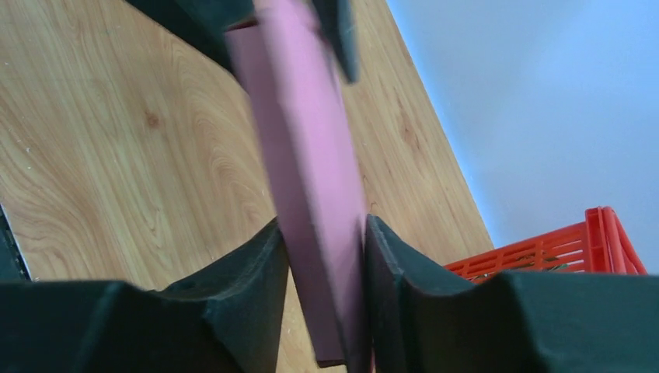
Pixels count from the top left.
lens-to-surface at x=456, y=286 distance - 7.0 centimeters
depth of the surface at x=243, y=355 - 7.2 centimeters
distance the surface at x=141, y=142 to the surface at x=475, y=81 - 64.1 centimeters
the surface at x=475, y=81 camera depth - 68.6 centimeters
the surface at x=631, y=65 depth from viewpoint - 53.5 centimeters
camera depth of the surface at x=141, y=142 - 28.9 centimeters
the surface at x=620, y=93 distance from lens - 55.0 centimeters
